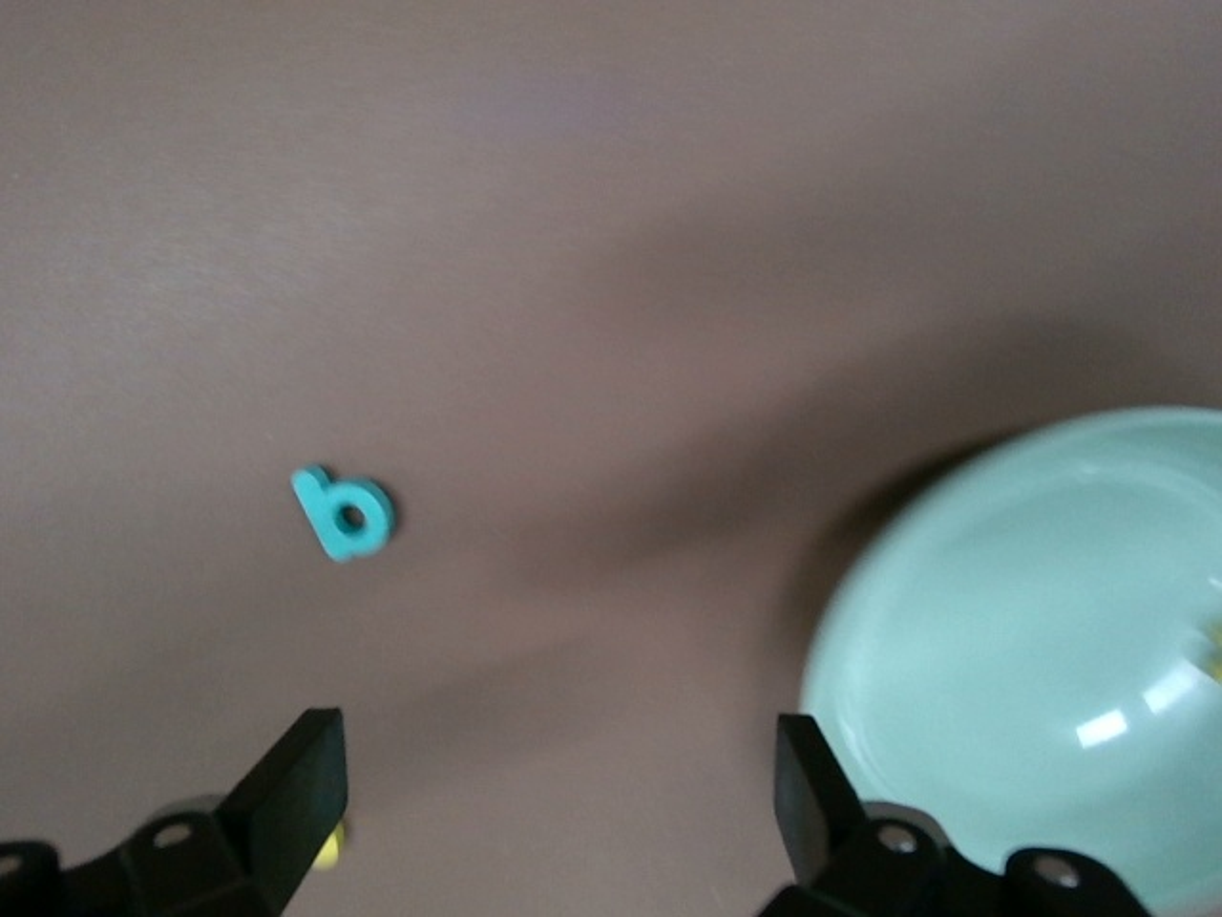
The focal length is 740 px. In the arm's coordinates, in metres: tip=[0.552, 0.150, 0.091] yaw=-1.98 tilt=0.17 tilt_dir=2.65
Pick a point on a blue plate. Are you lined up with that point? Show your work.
Blue plate: at (1016, 663)
Going straight down, the gripper lands at: (584, 559)
Gap right in the picture: about 0.155 m
Gap up in the picture: about -0.043 m
Picture right, in the arm's axes = (cos(yaw), sin(yaw)) = (cos(-1.98), sin(-1.98)) = (-0.398, -0.917)
Picture up, in the arm's axes = (-sin(yaw), cos(yaw)) = (0.917, -0.398)
Move = gap right * picture right + gap up * picture up = 0.155 * (-0.398, -0.917) + (-0.043) * (0.917, -0.398) = (-0.101, -0.125) m
Goal = tip + move = (0.552, 0.150) + (-0.101, -0.125) = (0.451, 0.025) m
Length of the move = sqrt((-0.101)^2 + (-0.125)^2) = 0.161 m
Lined up (within 0.02 m)? 0.161 >= 0.02, so no
